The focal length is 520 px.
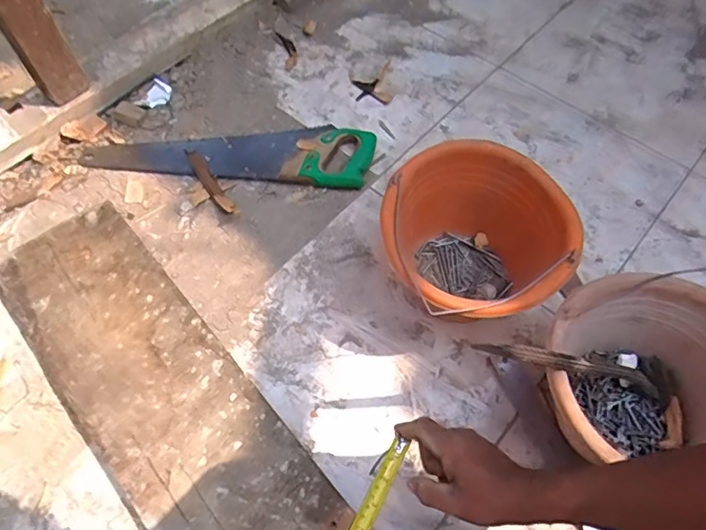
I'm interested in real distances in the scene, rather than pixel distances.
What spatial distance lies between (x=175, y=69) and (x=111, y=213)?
1.161ft

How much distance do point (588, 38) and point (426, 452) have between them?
3.104ft

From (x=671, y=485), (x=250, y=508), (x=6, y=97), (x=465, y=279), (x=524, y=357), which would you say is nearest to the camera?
(x=671, y=485)

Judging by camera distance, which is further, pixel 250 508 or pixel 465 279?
pixel 465 279

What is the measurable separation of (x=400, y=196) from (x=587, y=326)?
30.1 centimetres

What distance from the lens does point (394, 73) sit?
1.014 metres

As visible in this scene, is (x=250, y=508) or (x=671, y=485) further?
(x=250, y=508)

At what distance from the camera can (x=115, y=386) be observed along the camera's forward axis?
700 millimetres

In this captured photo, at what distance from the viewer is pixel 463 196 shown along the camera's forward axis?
0.783 meters

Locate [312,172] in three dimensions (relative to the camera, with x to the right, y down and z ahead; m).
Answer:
(-0.068, -0.154, 0.873)

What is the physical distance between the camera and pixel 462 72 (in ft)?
3.353

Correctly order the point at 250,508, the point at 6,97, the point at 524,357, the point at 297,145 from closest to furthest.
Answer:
the point at 524,357, the point at 250,508, the point at 297,145, the point at 6,97

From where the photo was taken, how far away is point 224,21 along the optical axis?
1065 millimetres

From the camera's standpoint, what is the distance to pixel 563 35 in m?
1.085

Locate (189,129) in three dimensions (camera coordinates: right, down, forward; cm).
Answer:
(-29.8, -24.8, 95.7)

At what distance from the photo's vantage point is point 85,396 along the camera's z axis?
0.695 m

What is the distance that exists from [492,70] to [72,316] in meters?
0.856

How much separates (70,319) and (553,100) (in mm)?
890

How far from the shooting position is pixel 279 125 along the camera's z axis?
96.4 centimetres

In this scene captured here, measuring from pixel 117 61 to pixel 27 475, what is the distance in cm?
70.6

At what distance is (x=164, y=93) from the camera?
3.221ft

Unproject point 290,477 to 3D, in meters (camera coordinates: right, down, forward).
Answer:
(-0.076, 0.258, 0.637)

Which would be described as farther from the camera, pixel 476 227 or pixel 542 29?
pixel 542 29
